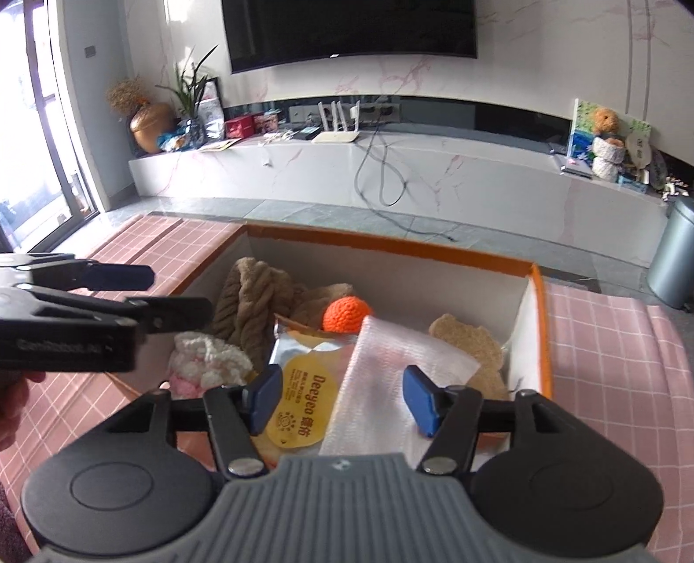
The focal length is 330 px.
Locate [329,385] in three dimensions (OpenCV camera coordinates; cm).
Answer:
(-1.3, 7.4, 22.8)

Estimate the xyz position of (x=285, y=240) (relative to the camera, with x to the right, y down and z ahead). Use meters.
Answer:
(-0.063, -0.042, 0.333)

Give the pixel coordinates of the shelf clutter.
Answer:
[613,147]

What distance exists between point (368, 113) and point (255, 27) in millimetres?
733

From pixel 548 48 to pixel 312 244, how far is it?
137.2 centimetres

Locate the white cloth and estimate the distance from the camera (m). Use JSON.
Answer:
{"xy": [393, 375], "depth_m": 0.219}

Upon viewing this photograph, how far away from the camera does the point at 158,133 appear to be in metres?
1.762

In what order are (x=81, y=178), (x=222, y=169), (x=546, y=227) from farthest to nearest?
(x=81, y=178)
(x=222, y=169)
(x=546, y=227)

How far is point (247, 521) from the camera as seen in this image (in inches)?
1.60

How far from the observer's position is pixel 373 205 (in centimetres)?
144.2

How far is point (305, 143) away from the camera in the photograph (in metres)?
1.380

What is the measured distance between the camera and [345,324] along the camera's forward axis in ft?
0.839

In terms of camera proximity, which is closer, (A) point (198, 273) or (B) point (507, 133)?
(A) point (198, 273)

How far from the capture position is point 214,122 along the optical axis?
1720mm

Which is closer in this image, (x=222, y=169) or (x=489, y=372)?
(x=489, y=372)

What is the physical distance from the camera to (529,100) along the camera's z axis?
108.4cm

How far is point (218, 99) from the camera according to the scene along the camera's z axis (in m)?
1.642

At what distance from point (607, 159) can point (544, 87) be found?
1.281 feet

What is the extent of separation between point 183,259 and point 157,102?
6.883ft
